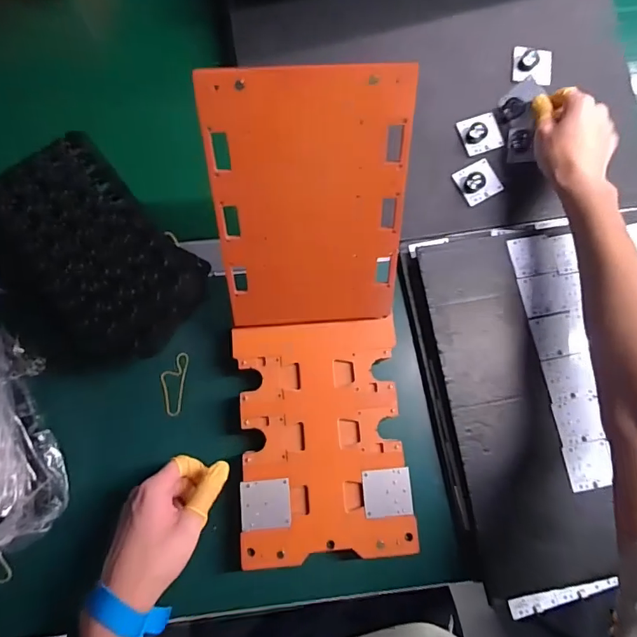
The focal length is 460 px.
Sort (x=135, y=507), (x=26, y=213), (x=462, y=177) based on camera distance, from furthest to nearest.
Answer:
(x=462, y=177) > (x=26, y=213) > (x=135, y=507)

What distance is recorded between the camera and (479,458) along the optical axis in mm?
463

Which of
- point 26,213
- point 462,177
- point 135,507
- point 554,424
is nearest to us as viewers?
point 135,507

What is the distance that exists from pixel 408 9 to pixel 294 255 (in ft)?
1.43

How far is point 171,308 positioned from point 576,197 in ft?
1.33

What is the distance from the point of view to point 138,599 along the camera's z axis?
356mm

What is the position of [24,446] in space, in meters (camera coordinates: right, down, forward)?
(-0.268, 0.117, 0.421)

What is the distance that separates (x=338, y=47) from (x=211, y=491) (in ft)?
1.84

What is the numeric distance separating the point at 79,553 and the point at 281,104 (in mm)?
530

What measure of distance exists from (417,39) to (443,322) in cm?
40.2

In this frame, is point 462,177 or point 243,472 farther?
point 462,177

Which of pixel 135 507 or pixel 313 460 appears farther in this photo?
pixel 313 460

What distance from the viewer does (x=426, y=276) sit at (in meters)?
0.50

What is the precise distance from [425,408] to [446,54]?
18.78 inches

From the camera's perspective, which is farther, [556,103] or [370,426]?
[556,103]

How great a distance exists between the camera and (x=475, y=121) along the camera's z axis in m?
0.55

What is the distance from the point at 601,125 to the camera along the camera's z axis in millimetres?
487

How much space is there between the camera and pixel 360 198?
392 millimetres

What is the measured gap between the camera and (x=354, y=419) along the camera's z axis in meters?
0.47

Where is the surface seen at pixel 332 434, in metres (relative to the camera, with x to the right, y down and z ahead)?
(0.014, 0.116, 0.461)

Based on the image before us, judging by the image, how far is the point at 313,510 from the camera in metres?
0.44

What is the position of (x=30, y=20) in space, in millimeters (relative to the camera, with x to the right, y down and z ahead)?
(-385, -399, 616)

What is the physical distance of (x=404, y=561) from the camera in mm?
456
